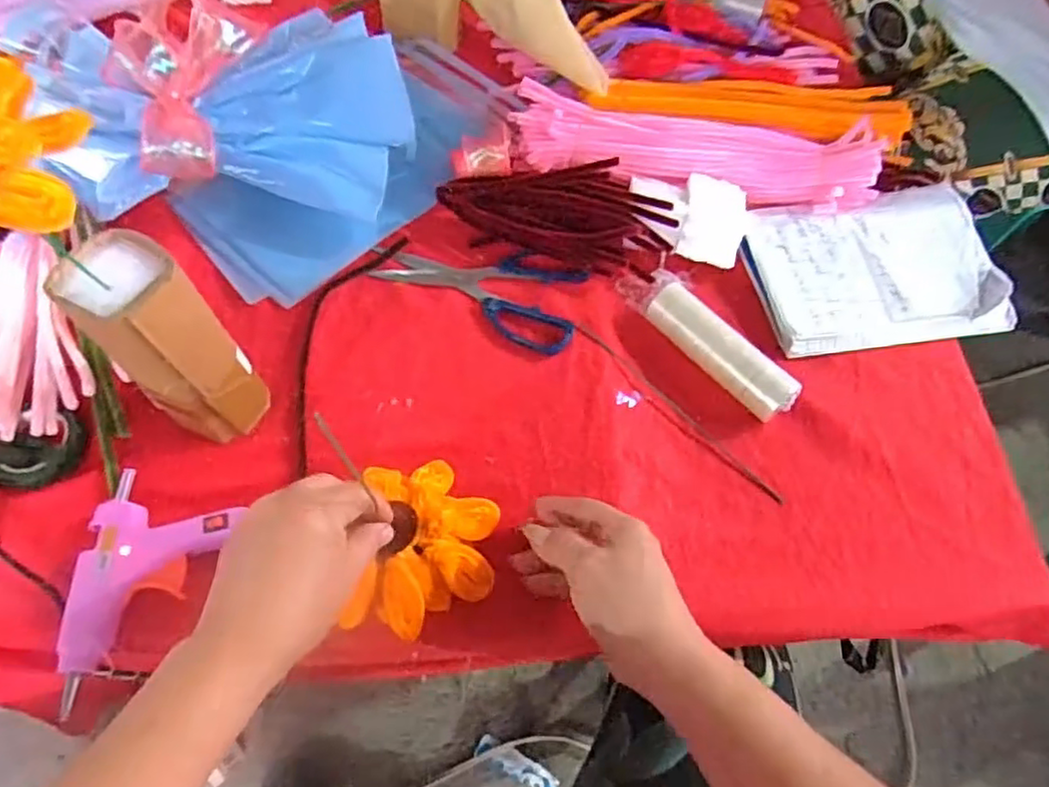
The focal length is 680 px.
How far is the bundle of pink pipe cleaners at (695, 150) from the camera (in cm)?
57.8
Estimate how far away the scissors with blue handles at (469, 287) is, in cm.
54.5
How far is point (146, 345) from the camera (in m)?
0.395
